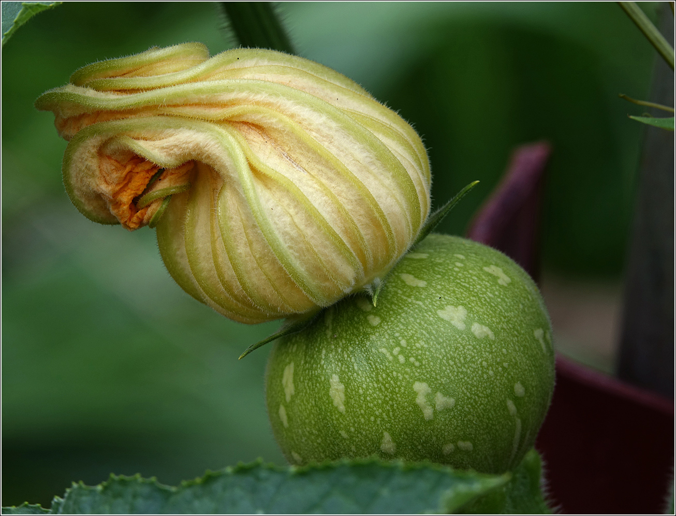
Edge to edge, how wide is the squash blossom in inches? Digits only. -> 1.7
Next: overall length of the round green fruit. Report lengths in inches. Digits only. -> 2.0
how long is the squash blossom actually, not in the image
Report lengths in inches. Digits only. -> 2.6
